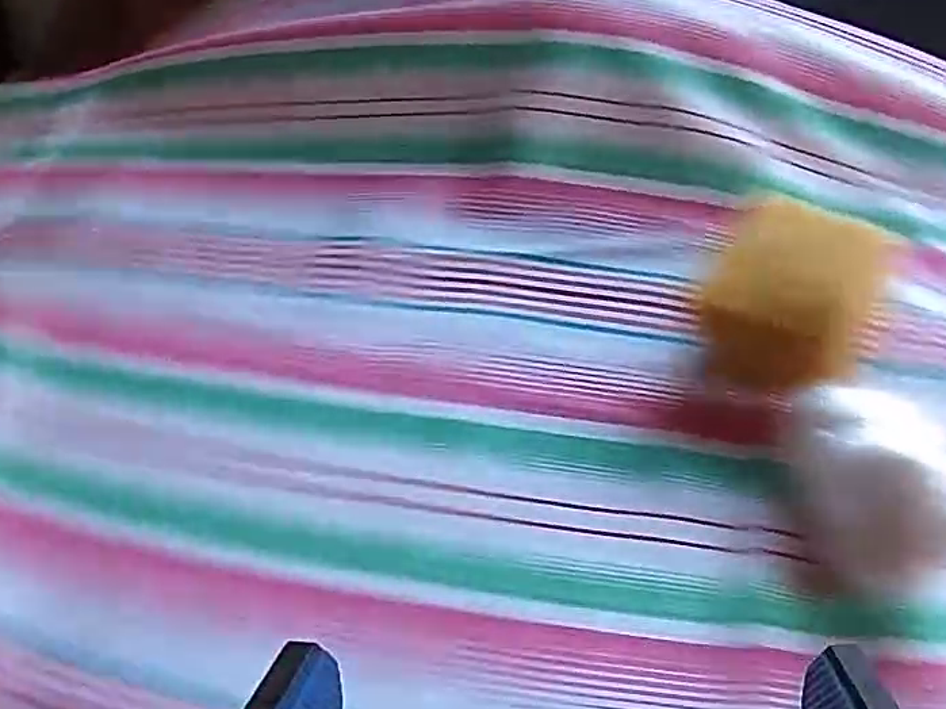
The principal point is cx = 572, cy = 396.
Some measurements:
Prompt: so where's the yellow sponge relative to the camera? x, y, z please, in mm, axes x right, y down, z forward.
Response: (70, -44, 257)

